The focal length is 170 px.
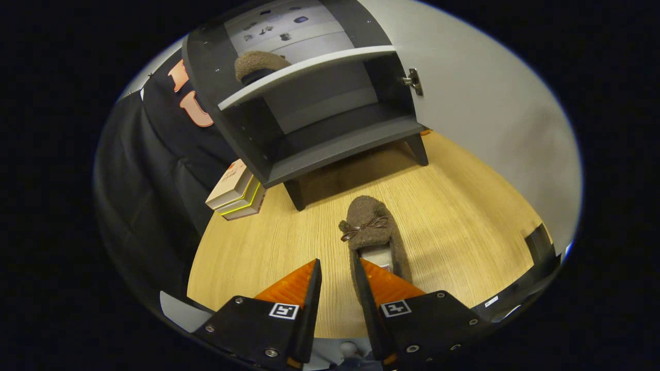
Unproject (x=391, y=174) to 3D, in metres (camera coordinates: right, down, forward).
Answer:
(0.129, -0.047, 0.369)

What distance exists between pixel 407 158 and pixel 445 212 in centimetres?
19.8

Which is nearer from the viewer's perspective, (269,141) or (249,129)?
(249,129)

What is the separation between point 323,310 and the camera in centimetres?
19.4

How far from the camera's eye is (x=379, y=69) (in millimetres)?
297

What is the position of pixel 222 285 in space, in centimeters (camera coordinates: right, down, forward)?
(-28.2, 26.8, 28.9)

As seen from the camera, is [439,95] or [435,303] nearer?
[435,303]

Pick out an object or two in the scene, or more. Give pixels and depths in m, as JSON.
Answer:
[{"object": "floor", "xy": [464, 216], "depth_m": 0.217}, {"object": "cabinet", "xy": [330, 129], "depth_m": 0.402}]

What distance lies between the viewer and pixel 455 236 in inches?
7.98

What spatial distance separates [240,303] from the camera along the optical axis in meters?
0.062

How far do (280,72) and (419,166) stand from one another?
1.165ft

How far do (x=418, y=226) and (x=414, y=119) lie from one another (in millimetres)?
242

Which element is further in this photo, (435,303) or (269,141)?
(269,141)

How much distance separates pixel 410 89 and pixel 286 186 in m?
0.350

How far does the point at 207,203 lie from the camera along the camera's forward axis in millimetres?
430

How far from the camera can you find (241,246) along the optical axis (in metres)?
0.379

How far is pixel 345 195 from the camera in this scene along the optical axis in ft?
1.233

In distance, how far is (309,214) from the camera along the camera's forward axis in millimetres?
374
